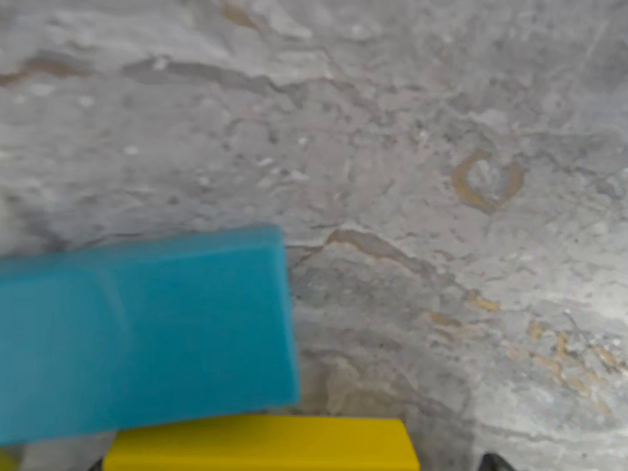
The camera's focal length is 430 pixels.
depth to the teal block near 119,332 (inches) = 3
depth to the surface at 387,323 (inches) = 4
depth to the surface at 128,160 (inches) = 3
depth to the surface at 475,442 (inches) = 4
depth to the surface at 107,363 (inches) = 3
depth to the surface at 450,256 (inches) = 4
